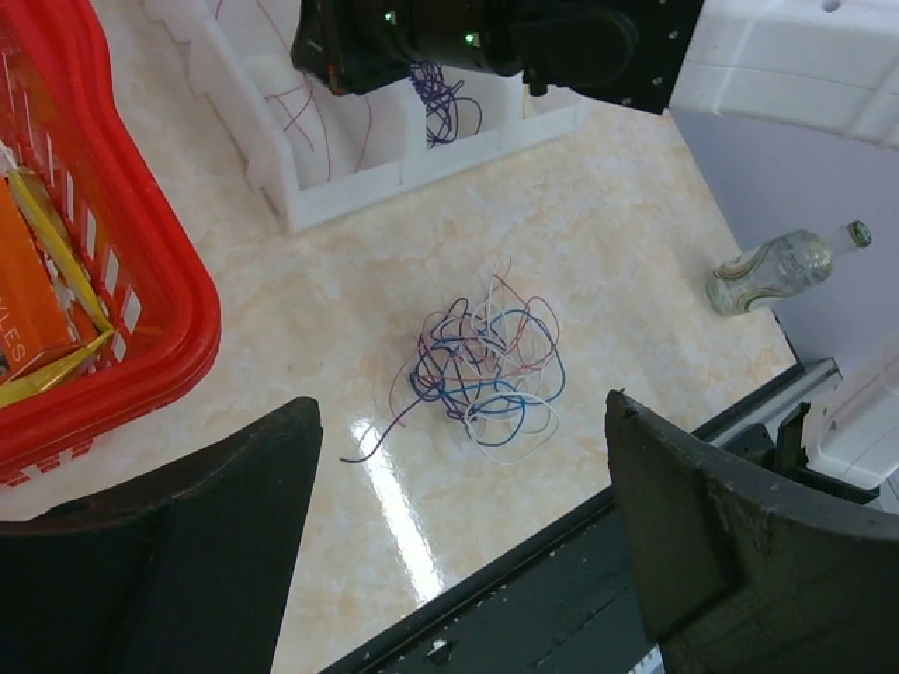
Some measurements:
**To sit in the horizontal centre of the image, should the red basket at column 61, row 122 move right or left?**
right

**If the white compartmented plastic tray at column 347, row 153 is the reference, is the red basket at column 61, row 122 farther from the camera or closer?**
closer

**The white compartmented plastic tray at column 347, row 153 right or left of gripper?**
left

